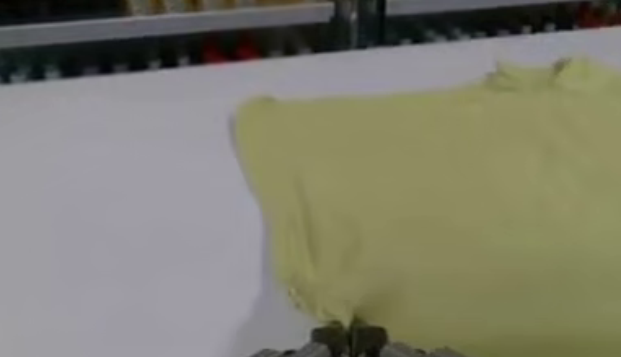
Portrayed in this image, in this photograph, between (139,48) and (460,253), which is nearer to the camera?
(460,253)

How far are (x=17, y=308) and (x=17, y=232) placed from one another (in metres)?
0.09

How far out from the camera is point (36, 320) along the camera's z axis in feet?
1.08

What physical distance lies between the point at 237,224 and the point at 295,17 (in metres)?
0.85

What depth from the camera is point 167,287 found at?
35.4cm

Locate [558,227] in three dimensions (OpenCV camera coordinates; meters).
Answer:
(0.184, 0.036, 0.396)

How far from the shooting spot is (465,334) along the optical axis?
0.978ft

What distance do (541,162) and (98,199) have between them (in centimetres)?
38.2

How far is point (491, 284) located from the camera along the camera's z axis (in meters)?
0.34

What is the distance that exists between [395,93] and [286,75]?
5.40 inches

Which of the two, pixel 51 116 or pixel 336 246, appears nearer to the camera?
pixel 336 246

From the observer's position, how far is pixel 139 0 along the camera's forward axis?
43.52 inches

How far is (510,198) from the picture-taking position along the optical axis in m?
0.43

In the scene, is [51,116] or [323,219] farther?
[51,116]

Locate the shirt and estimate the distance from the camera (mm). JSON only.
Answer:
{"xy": [559, 222], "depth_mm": 401}

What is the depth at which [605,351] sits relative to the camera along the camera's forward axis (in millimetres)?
285

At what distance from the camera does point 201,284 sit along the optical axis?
0.36 m

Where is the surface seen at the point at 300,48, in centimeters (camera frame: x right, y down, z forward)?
(-2.5, -32.8, 137.9)
